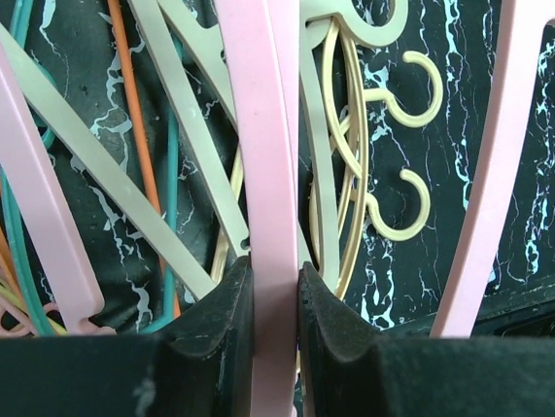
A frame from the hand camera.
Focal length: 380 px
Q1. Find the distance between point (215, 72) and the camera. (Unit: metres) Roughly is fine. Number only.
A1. 0.25

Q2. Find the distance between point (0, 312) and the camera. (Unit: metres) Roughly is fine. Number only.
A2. 0.23

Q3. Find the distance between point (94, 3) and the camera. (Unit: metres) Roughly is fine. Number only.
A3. 0.25

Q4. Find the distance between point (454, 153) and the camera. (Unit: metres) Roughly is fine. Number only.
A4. 0.40

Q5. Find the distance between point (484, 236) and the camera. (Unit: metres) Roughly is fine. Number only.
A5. 0.15

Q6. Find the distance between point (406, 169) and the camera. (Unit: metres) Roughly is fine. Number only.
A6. 0.35

